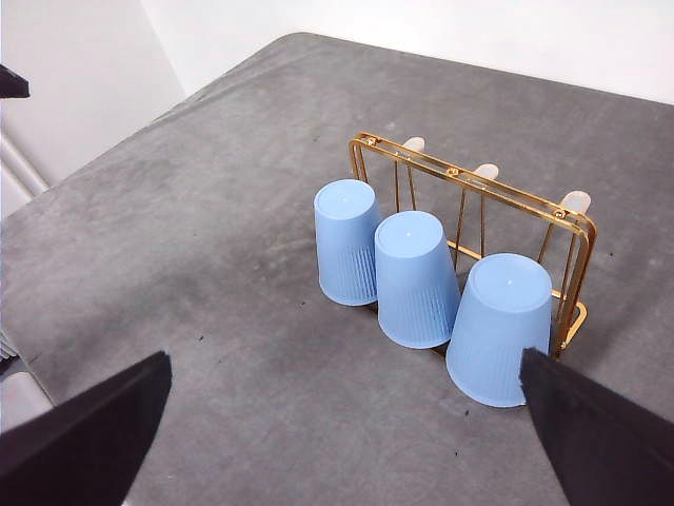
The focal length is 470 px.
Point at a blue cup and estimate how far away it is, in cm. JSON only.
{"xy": [503, 308], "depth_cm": 32.6}
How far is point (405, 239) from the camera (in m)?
0.38
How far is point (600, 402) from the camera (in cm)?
9.1
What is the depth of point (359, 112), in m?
0.79
